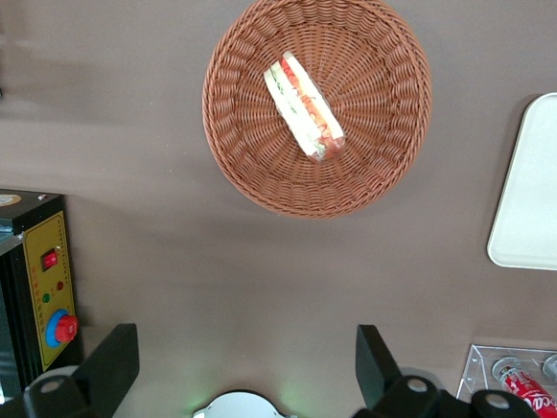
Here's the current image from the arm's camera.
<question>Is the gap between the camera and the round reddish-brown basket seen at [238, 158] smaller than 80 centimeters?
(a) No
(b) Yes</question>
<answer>b</answer>
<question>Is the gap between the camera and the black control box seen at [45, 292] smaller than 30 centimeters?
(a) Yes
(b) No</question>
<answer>b</answer>
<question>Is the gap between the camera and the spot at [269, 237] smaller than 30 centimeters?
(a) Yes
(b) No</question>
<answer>b</answer>
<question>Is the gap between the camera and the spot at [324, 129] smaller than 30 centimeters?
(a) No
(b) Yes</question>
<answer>a</answer>
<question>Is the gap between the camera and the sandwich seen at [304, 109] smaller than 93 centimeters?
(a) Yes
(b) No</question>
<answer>a</answer>
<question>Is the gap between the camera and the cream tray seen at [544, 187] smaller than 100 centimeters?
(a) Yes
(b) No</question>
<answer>a</answer>
